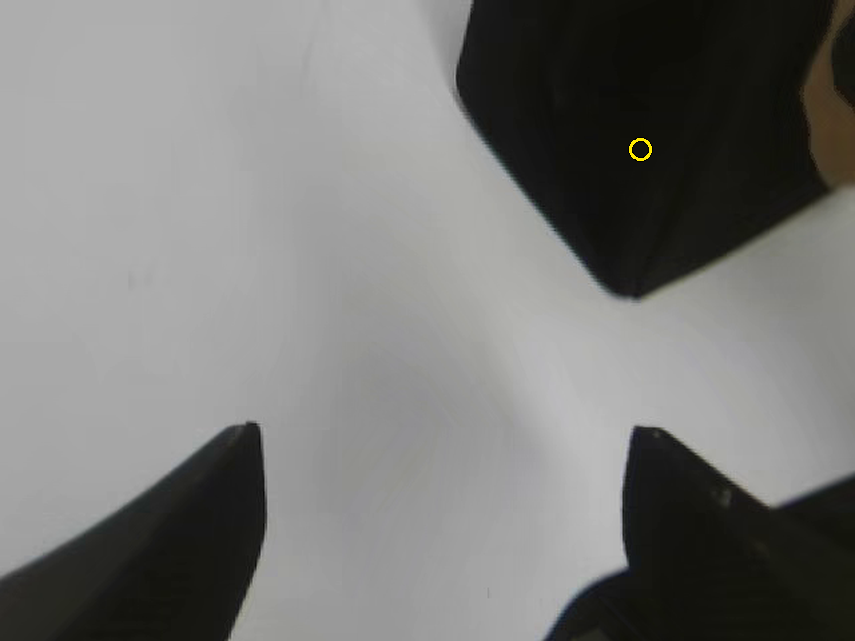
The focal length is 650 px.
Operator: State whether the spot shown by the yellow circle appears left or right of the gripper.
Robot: right
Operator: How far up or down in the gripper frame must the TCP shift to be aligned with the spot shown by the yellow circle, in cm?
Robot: 2.6 cm up
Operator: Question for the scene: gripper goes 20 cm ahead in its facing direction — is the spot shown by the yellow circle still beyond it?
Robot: yes
